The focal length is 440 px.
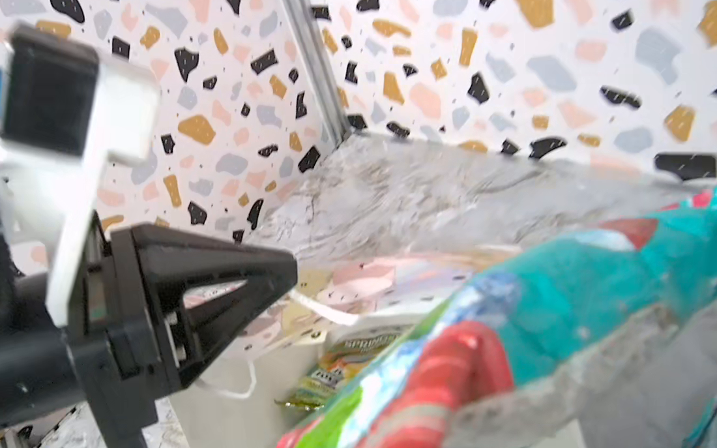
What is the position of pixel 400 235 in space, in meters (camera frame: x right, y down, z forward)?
(0.053, 0.017, 0.614)

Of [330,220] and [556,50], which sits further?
[330,220]

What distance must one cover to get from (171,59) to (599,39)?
0.54 metres

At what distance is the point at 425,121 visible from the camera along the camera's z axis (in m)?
0.76

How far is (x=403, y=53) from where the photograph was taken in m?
0.70

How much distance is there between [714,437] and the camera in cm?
33.1

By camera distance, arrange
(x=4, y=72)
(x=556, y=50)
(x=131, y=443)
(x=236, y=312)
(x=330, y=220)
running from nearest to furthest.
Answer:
(x=4, y=72), (x=131, y=443), (x=236, y=312), (x=556, y=50), (x=330, y=220)

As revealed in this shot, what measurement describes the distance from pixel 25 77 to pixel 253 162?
2.174 ft

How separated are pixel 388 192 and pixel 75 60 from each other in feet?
1.89

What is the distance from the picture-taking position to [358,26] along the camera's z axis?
2.366 feet

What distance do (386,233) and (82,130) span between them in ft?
1.68

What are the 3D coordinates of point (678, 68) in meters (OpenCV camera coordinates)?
(0.315, -0.143, 0.508)

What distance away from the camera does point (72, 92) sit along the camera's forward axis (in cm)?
12.5

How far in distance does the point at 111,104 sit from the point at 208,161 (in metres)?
0.60

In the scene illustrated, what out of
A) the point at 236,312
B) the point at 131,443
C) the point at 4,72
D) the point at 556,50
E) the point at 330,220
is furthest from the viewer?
the point at 330,220

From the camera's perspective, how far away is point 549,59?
58.0 cm

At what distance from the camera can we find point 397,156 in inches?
29.44

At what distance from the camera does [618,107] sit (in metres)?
0.56

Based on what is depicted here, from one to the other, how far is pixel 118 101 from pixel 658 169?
61.8cm

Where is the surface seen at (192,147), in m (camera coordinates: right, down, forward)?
(-0.268, -0.113, 0.683)

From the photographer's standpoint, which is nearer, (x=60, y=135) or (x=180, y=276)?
(x=60, y=135)

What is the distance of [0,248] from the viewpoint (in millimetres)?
136

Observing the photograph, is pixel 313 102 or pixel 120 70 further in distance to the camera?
pixel 313 102
